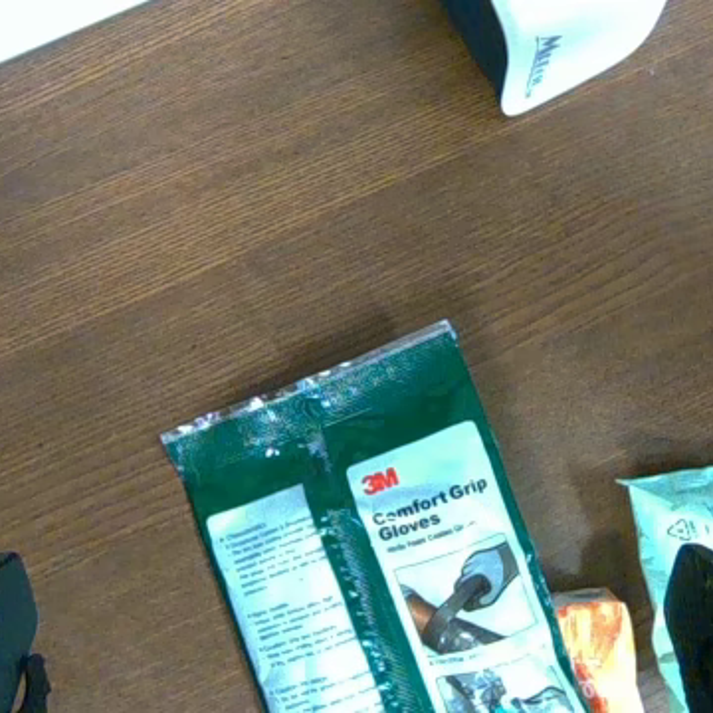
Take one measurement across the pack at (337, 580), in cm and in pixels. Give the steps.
Physical size: about 13.3 cm
Opposite edges: (234, 619), (520, 513)
Size in pixels = sqrt((520 - 234)^2 + (619 - 513)^2) = 305 px
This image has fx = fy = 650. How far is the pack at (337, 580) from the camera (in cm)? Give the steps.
Depth = focal length * physical size / size in pixels = 650 * 13.3 / 305 = 28.3 cm
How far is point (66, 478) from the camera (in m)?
0.304
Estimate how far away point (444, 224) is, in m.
0.321
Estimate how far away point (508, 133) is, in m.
0.328
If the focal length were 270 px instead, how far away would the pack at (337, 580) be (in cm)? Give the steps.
Depth = focal length * physical size / size in pixels = 270 * 13.3 / 305 = 11.8 cm
